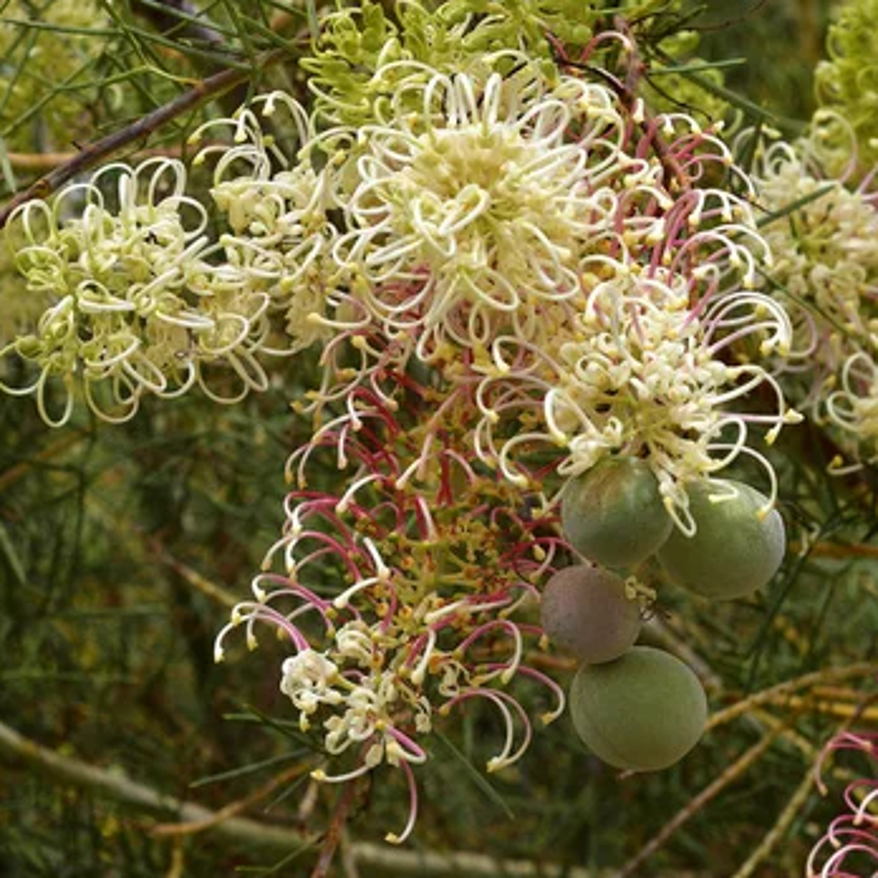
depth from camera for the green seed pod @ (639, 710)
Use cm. roughly 40.8 centimeters
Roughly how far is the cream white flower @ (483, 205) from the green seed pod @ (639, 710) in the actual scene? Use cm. roughly 8.3 centimeters
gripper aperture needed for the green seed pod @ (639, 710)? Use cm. roughly 2.2 centimeters
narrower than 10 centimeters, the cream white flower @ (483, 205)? yes
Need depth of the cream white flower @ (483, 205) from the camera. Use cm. roughly 39.2 centimeters
